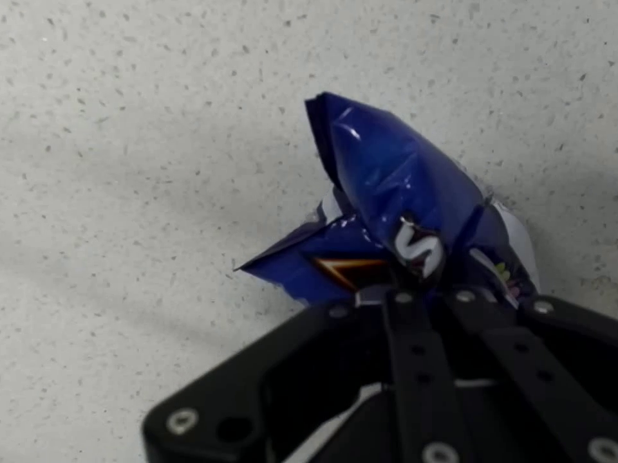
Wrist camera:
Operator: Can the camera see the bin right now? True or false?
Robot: False.
Operator: Give me the depth of the blue packet at x=396, y=206. (in cm) Digits only.
Robot: 14
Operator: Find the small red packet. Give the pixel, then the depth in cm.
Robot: Not in this picture.
